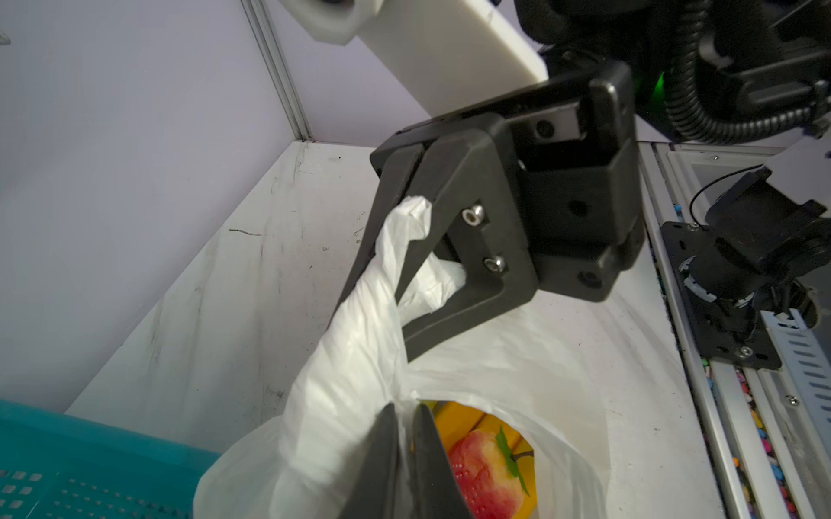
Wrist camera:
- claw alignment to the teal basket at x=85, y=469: 346 mm to the left and 246 mm down
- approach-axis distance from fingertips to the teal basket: 127 mm
